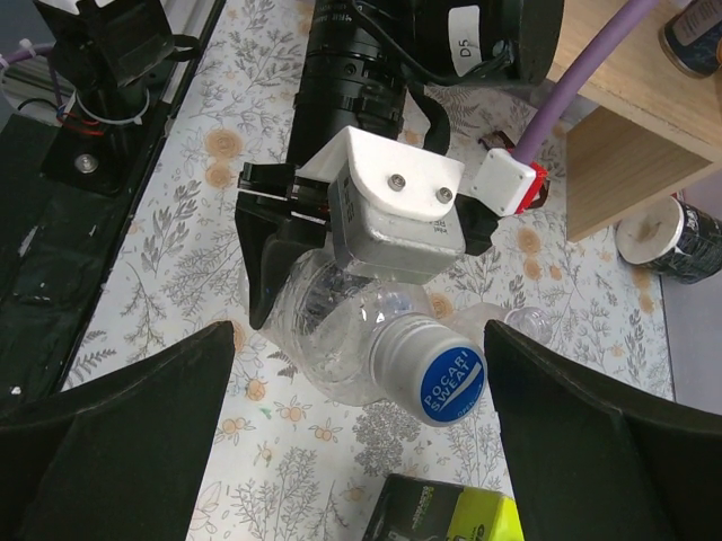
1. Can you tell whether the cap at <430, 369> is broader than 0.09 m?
No
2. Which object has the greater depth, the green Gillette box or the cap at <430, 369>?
The green Gillette box
